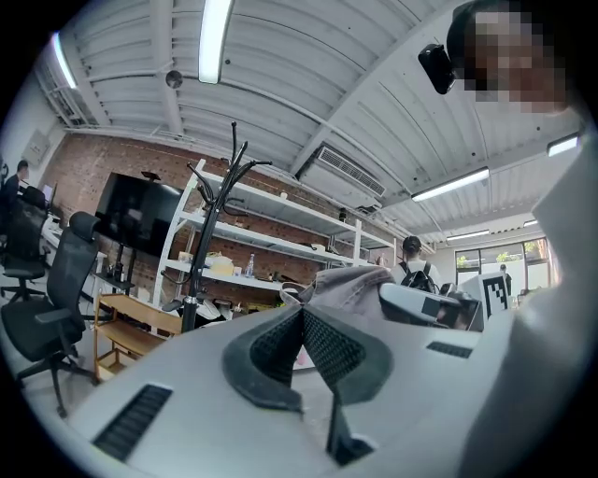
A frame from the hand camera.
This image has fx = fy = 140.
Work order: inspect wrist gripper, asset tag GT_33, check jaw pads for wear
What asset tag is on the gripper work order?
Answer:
The asset tag is GT_33.
Depth reading at the stand at column 201, row 253 (feet)?
Answer:
1.6
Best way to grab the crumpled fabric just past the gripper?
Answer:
Pinch a raised fold between the jaws and lift it slowly so it doesn't snag.
Is it more than 5.5 feet from the camera to the surface at column 226, row 226? (Y/N)
Answer:
N.
Depth estimate for the surface at column 359, row 174, please. I need it in feet.
Answer:
6.2
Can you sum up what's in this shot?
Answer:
It's a fisheye view past dark gripper jaws into a workshop-style office with white shelving, a brick wall, office chairs, a coat rack and a few people.
